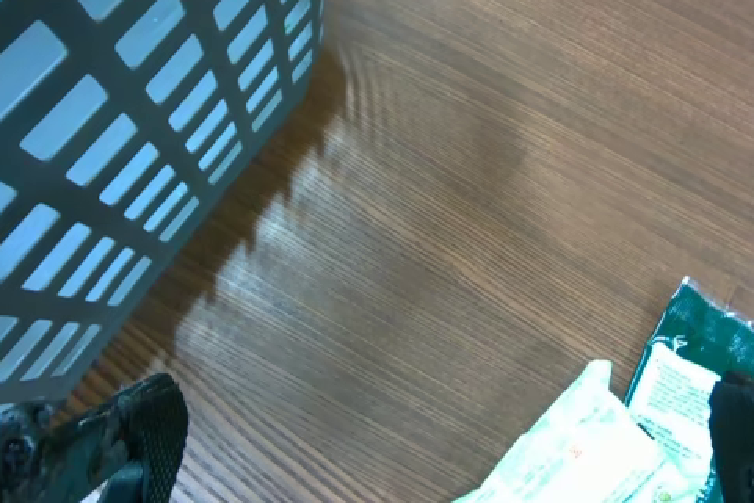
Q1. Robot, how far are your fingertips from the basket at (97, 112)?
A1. Distance is 143 millimetres.

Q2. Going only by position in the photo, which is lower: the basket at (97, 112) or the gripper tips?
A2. The gripper tips are lower in the photo.

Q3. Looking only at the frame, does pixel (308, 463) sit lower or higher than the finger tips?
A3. In the frame, pixel (308, 463) appears lower than the finger tips.

